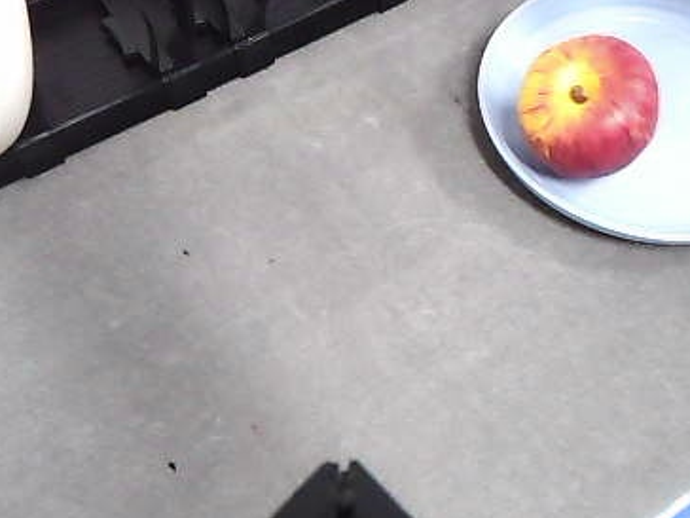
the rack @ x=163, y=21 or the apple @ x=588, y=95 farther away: the rack
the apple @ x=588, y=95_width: 7 centimeters
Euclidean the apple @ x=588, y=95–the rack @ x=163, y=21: 26 centimeters
